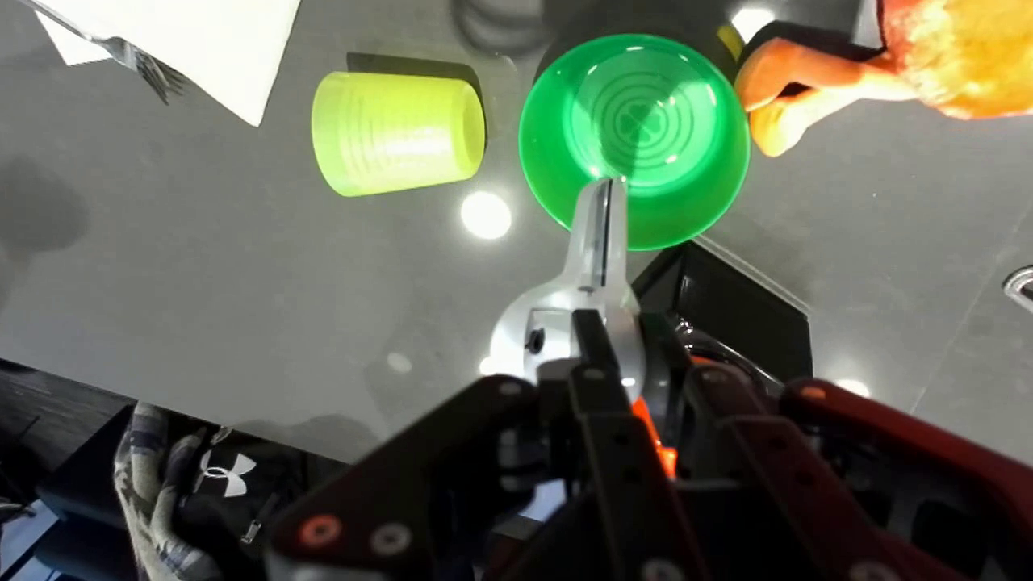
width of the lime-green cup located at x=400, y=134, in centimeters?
6.5 centimeters.
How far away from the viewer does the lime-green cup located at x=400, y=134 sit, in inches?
13.0 inches.
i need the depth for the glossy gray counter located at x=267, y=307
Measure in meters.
0.579 meters.
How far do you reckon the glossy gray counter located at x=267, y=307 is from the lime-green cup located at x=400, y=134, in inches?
12.7 inches.
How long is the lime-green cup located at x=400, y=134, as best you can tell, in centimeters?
9.9 centimeters.
